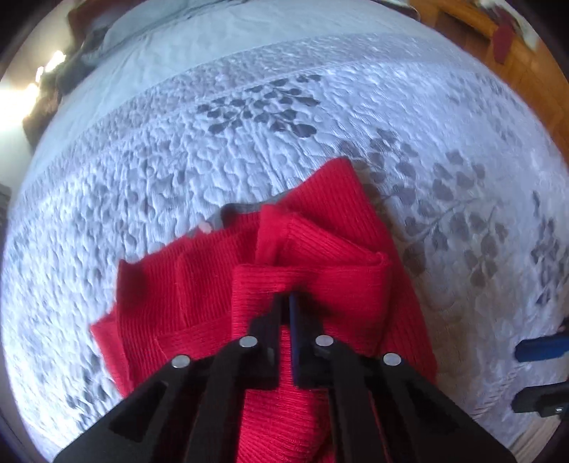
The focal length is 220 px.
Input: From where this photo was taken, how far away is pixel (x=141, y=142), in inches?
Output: 9.8in.
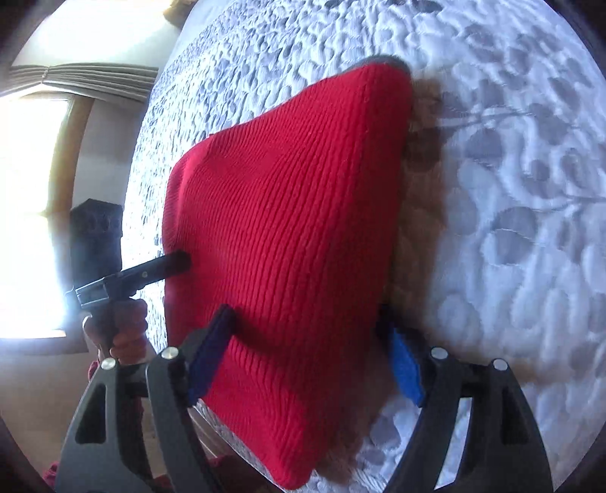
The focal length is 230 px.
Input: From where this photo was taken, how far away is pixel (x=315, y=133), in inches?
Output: 4.0in.
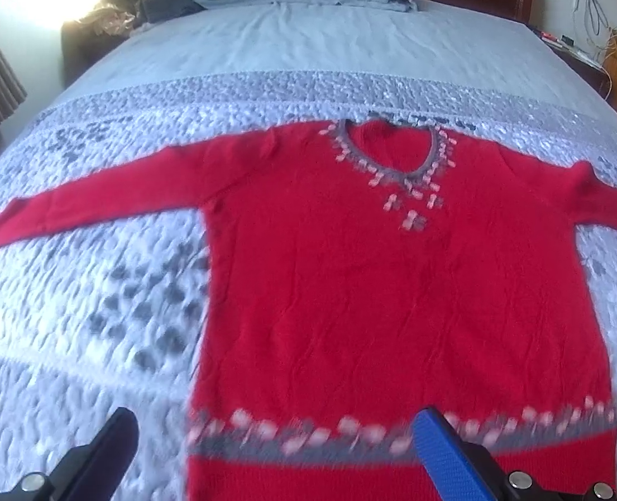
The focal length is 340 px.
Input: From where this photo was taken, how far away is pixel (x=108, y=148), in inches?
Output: 18.8in.
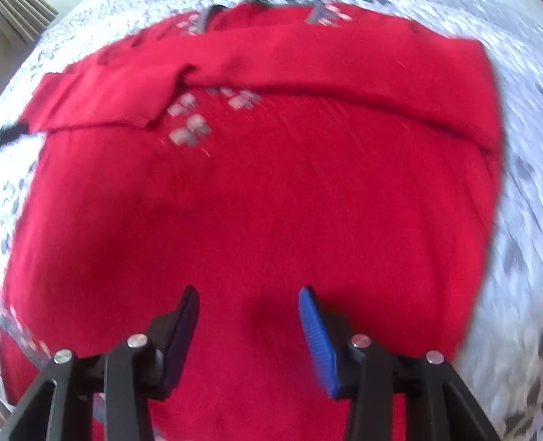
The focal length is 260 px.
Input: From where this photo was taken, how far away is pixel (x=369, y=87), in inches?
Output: 6.9in.
